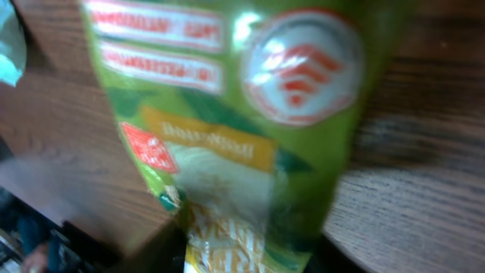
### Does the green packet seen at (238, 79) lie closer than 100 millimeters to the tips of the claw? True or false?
True

